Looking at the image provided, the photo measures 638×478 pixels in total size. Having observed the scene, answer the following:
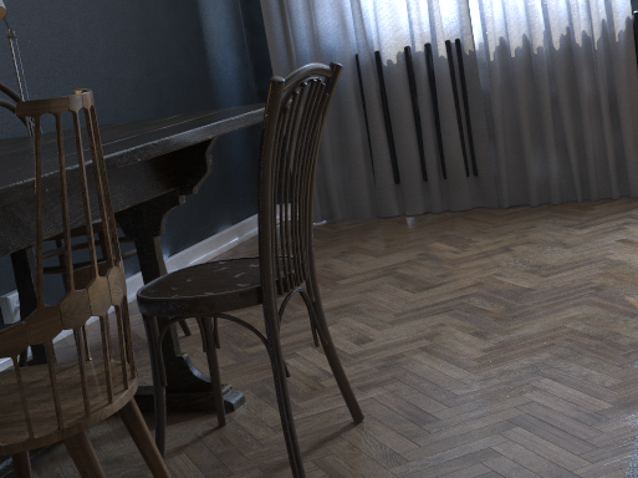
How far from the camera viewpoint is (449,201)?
15.9ft

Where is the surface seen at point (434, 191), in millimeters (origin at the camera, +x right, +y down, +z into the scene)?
(509, -211, 4848)

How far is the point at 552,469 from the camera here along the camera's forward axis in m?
2.09

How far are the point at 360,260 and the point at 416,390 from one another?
5.10ft

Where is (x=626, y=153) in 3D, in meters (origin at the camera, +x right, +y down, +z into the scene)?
(1.25, -0.35, 4.46)

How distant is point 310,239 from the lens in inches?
93.7

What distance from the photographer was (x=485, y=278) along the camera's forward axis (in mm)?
3607

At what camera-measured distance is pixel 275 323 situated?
7.25ft

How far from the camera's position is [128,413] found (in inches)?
73.6

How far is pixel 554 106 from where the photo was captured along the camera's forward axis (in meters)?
4.57

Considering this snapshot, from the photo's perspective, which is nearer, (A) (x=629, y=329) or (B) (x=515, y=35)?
(A) (x=629, y=329)

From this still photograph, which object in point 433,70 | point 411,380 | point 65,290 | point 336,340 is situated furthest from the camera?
point 433,70

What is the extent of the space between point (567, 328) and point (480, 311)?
1.14ft

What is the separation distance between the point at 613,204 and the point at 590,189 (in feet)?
0.50

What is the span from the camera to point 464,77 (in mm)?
4706

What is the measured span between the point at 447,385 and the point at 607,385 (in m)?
0.38

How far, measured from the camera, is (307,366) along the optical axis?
2.98 m

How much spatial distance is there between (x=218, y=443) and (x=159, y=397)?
245mm

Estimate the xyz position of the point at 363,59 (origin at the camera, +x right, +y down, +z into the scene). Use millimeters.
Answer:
(197, -789, 4827)

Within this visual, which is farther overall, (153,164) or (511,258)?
(511,258)

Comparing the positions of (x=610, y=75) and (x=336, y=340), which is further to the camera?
(x=610, y=75)

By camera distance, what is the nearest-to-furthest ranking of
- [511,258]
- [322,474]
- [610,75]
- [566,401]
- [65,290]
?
1. [322,474]
2. [566,401]
3. [65,290]
4. [511,258]
5. [610,75]

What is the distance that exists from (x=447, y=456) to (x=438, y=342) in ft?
2.56
